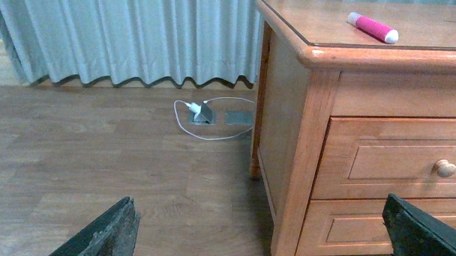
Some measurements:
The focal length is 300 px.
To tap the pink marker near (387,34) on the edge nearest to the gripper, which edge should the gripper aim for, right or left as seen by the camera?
left
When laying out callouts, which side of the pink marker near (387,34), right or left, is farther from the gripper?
right
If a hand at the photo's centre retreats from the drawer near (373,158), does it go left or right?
left
